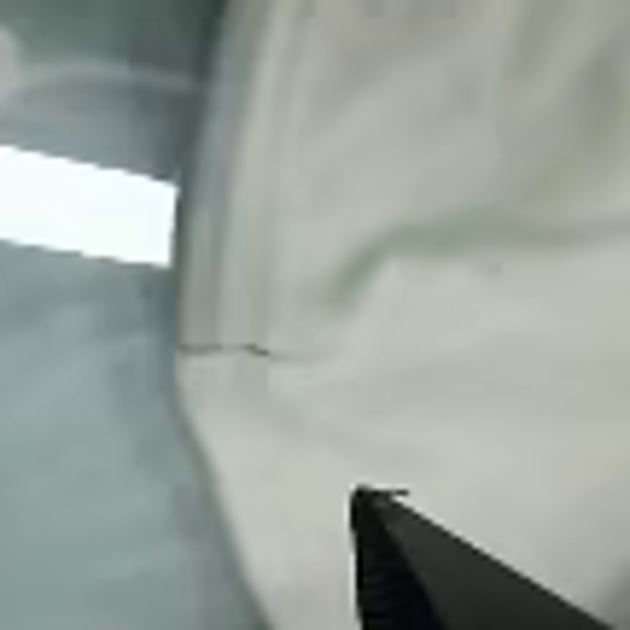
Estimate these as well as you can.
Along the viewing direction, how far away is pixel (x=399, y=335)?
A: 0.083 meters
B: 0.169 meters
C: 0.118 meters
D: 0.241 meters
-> D
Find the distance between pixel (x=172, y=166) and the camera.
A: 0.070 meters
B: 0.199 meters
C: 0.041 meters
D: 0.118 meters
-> B
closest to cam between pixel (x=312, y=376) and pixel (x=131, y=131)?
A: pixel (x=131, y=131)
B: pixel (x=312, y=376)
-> A
